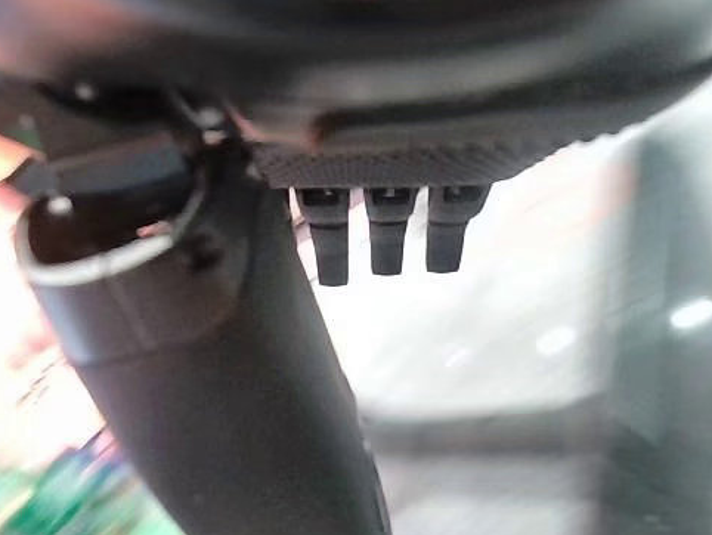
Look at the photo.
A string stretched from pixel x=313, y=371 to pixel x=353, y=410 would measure 22 mm.
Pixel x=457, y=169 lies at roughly 65 mm from the camera.
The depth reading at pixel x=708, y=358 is 143 mm.
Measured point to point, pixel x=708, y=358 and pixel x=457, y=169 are 133 mm apart.
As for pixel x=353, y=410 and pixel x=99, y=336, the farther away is pixel x=353, y=410.
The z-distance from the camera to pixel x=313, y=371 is 68 mm.
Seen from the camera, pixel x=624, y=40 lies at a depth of 44 mm.
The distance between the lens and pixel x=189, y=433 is 64 mm.
